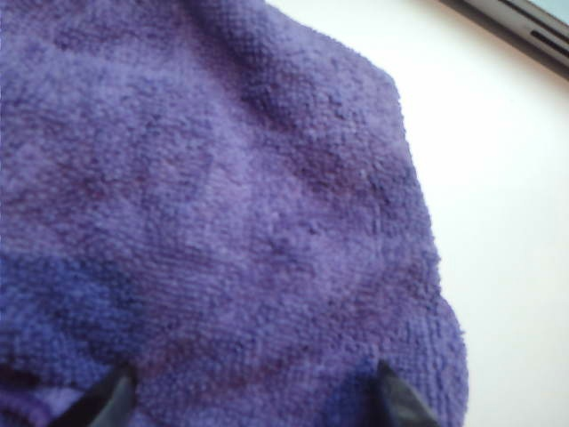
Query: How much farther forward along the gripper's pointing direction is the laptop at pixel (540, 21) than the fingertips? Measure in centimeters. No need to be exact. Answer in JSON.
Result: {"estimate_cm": 14}
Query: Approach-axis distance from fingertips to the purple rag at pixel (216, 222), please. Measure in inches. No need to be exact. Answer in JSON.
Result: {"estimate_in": 1}
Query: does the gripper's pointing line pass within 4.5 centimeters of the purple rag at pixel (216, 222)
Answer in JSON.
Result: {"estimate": true}
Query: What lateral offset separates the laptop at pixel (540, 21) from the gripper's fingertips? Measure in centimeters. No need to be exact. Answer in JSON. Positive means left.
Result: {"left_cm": -12}
